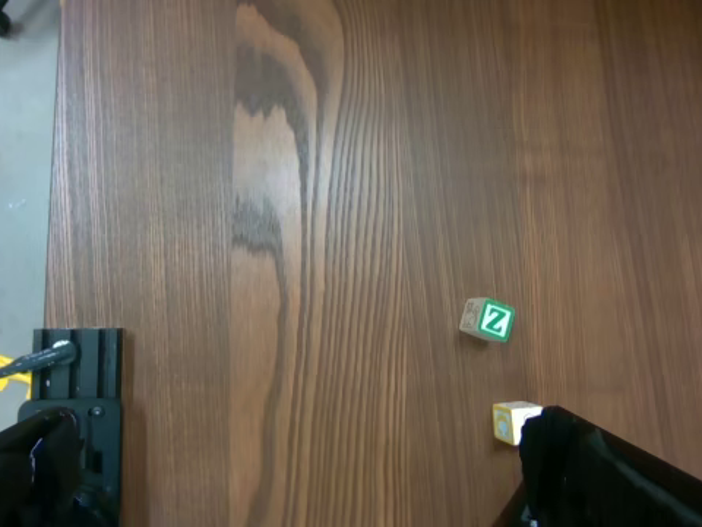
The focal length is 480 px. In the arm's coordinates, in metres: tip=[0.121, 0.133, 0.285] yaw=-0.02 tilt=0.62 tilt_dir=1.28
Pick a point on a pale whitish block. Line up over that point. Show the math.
Pale whitish block: at (509, 412)
Where the gripper would land: (237, 354)
Error right in the image ≈ 0.228 m
Error up in the image ≈ -0.048 m
Image right, in the arm's axes = (cos(yaw), sin(yaw)) = (cos(-0.02), sin(-0.02)) = (1.000, -0.020)
Image up, in the arm's axes = (-sin(yaw), cos(yaw)) = (0.020, 1.000)
Move = error right * image right + error up * image up = 0.228 * (1.000, -0.020) + (-0.048) * (0.020, 1.000) = (0.227, -0.053) m
Goal = tip + move = (0.121, 0.133) + (0.227, -0.053) = (0.348, 0.080) m
Length of the move = sqrt(0.227^2 + (-0.053)^2) = 0.233 m
Already lined up (within 0.02 m)? 0.233 >= 0.02, so no
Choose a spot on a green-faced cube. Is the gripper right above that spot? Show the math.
Green-faced cube: at (487, 319)
Where the gripper would land: (237, 354)
Error right in the image ≈ 0.205 m
Error up in the image ≈ 0.029 m
Image right, in the arm's axes = (cos(yaw), sin(yaw)) = (cos(-0.02), sin(-0.02)) = (1.000, -0.020)
Image up, in the arm's axes = (-sin(yaw), cos(yaw)) = (0.020, 1.000)
Move = error right * image right + error up * image up = 0.205 * (1.000, -0.020) + 0.029 * (0.020, 1.000) = (0.206, 0.025) m
Goal = tip + move = (0.121, 0.133) + (0.206, 0.025) = (0.327, 0.158) m
Length of the move = sqrt(0.206^2 + 0.025^2) = 0.208 m
Lined up (within 0.02 m)? 0.208 >= 0.02, so no
